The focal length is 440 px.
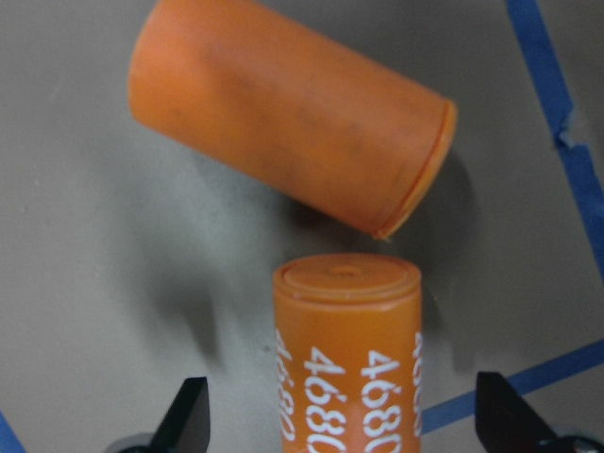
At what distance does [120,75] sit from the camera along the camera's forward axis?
0.146m

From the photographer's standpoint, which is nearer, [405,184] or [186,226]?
[405,184]

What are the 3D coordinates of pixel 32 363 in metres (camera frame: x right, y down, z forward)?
(-0.103, 0.052, 0.166)

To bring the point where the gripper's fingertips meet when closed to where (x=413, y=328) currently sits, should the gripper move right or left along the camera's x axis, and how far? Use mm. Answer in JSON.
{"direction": "right", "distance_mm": 20}

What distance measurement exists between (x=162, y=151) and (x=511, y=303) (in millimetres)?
137

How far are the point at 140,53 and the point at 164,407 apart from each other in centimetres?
12.8

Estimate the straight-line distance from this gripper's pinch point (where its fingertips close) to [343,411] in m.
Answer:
0.038

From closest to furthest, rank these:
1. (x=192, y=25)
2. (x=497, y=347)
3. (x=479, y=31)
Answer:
(x=192, y=25) < (x=479, y=31) < (x=497, y=347)

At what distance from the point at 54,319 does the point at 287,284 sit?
96mm

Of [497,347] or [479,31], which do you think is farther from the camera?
[497,347]

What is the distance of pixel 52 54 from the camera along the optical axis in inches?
5.71

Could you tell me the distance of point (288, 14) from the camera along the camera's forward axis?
14.3 cm

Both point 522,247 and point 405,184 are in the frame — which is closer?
point 405,184

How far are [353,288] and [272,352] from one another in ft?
0.192

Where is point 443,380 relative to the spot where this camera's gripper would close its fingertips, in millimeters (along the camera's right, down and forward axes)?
(41, 1, 7)

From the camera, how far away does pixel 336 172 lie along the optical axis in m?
0.119

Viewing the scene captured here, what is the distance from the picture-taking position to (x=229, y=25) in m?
0.113

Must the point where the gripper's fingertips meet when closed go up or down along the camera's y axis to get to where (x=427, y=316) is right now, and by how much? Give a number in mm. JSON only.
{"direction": "up", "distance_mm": 25}

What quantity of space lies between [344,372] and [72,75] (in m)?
0.130

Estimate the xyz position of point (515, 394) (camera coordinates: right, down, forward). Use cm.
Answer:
(6.1, 4.8, 12.7)

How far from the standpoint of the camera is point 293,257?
15.8 centimetres

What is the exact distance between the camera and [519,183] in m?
0.153

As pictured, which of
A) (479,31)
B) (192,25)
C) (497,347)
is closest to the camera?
(192,25)

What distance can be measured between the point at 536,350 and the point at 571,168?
0.225 ft

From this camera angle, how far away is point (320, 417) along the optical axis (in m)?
0.126

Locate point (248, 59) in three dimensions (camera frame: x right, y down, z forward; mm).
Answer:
(-14, -43, 112)

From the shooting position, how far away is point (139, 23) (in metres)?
0.143
